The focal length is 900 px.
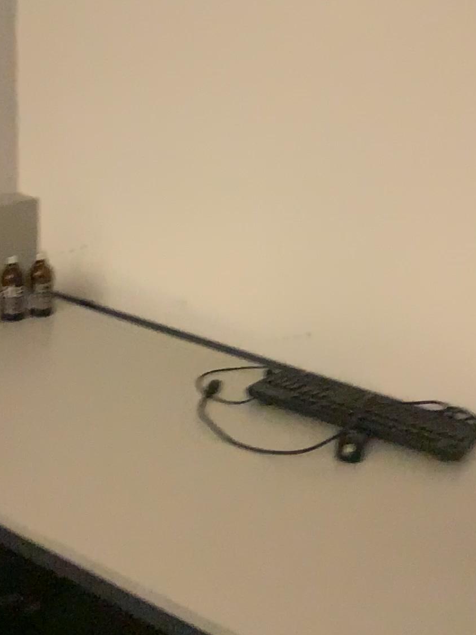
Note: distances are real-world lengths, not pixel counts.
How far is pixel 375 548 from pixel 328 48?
1061 mm

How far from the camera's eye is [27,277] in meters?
2.27

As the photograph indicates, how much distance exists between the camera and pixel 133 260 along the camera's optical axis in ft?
7.82

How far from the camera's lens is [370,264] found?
6.53 ft

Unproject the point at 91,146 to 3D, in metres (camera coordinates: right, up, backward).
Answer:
(-0.39, 0.45, -2.37)

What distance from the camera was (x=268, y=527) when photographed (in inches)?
57.5

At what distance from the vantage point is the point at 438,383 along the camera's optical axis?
197 centimetres

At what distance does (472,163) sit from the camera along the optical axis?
71.0 inches

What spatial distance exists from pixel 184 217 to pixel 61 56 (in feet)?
1.83

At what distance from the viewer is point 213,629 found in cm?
124

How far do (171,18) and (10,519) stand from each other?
49.3 inches

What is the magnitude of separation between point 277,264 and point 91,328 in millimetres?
504

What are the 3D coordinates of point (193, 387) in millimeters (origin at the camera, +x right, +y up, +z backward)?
(-97, -150, -1950)

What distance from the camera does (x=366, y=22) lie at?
1852 millimetres

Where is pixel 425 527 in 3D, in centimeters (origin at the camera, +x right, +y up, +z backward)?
(31, -34, -149)

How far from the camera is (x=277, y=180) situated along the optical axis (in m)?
2.07
